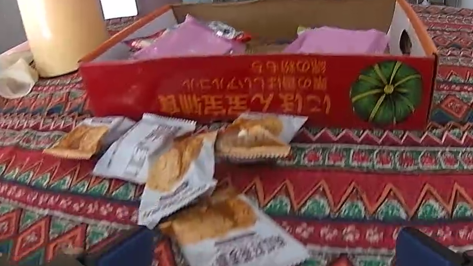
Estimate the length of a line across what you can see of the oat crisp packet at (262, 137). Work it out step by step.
Actual span ≈ 5.6 cm
Edges: (218, 137), (293, 137)
Span in pixels = 293 − 218 = 75 px
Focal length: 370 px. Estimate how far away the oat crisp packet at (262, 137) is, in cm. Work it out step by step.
Depth = focal length × actual span ÷ span in pixels = 370 × 5.6 ÷ 75 = 27.6 cm
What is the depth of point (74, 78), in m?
0.493
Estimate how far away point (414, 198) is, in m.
0.236
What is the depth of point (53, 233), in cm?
23.0
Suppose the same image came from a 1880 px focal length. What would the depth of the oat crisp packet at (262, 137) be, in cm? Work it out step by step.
Depth = focal length × actual span ÷ span in pixels = 1880 × 5.6 ÷ 75 = 140.4 cm
